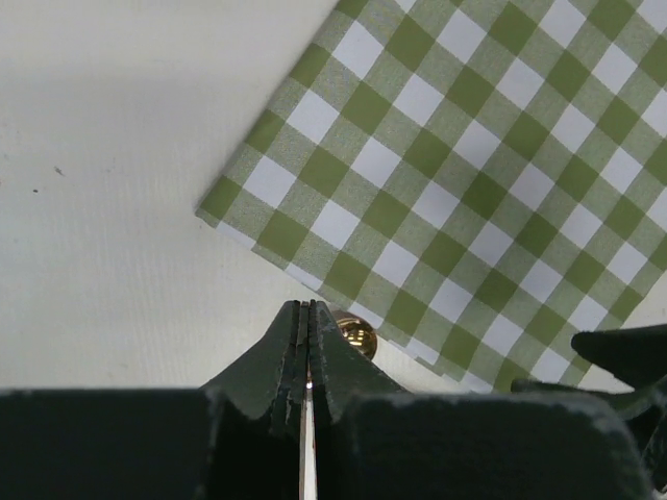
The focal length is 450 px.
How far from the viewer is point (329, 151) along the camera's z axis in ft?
0.939

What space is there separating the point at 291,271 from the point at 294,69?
12.4 centimetres

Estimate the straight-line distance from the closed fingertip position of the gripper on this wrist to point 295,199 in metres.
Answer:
0.147

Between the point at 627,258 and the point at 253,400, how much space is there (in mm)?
355

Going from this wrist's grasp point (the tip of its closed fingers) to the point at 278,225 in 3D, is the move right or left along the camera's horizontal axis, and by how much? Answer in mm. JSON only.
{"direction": "left", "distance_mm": 27}

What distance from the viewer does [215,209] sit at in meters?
0.276

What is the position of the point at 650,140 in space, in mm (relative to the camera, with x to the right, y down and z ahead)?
(223, -77, 325)

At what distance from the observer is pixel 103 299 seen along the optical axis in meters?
0.280

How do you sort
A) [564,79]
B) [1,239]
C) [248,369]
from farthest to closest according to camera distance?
[564,79] > [1,239] > [248,369]

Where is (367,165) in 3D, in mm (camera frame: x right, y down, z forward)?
(21, -55, 293)

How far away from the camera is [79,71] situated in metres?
0.255

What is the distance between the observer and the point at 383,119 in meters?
0.290

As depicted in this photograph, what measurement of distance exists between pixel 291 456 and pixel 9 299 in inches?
11.24

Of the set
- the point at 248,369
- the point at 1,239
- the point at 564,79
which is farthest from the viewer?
the point at 564,79

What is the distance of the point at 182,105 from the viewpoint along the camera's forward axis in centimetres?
26.8

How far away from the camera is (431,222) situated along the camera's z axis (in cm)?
30.7

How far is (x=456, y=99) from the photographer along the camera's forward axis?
0.295 metres

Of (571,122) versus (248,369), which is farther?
(571,122)

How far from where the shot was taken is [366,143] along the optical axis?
0.291m

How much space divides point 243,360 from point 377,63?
9.38 inches

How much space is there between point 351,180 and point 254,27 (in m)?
0.109

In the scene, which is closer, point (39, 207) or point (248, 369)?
point (248, 369)

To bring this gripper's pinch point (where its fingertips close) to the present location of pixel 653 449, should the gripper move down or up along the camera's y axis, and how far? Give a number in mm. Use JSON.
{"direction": "down", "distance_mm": 52}

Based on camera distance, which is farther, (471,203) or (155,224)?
(471,203)

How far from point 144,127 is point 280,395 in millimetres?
241

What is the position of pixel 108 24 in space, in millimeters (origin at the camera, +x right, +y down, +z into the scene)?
(-129, -130, 254)

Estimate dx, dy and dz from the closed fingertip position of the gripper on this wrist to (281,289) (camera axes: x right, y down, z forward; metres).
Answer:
(-0.026, 0.006, 0.150)
